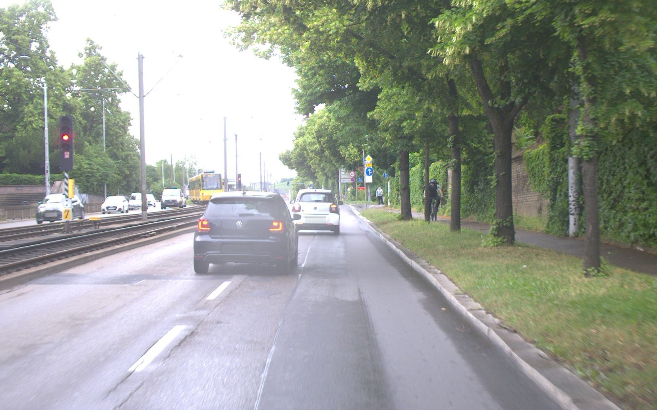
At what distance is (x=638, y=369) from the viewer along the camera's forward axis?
8656 mm

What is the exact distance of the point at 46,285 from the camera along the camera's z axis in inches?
687

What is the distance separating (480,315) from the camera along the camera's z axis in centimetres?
1329

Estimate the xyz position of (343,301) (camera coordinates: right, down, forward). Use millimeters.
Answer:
(219, 1288, 15074)

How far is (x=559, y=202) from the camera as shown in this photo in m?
32.3

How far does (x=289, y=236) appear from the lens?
761 inches

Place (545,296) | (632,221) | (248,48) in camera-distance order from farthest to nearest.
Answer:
(248,48) → (632,221) → (545,296)

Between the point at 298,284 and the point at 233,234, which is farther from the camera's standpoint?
the point at 233,234

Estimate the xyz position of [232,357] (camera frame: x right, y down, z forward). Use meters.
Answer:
(-0.80, 1.34, 10.10)

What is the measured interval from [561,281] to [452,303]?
1570 mm

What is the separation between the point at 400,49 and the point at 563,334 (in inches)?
826

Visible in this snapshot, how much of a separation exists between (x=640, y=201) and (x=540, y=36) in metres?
7.22

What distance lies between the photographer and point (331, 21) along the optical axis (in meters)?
28.8

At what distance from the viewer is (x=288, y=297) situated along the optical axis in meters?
15.8

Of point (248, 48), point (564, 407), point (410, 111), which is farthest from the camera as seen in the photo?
point (410, 111)

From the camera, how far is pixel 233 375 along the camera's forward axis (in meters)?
9.18

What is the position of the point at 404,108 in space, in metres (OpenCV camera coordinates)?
(2.54, -3.01, 38.25)

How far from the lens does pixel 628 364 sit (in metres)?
8.83

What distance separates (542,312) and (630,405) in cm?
443

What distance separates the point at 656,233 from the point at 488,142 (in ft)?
74.2

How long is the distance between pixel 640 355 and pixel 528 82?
45.9ft

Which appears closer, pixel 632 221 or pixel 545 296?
pixel 545 296

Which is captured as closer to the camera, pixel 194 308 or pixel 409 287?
pixel 194 308
